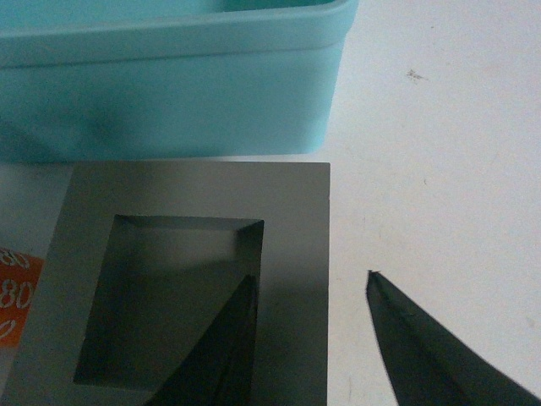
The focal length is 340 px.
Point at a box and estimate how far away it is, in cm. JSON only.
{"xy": [156, 240], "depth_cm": 11.7}
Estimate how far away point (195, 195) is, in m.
0.107
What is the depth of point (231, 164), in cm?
11.0
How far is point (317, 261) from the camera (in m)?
0.096
